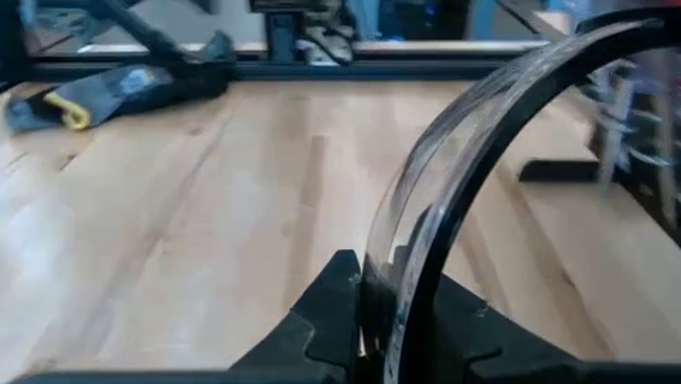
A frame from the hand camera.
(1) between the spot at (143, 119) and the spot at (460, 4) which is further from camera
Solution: the spot at (460, 4)
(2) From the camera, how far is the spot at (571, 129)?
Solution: about 19 in
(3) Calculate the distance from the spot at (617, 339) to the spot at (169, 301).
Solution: about 10 in
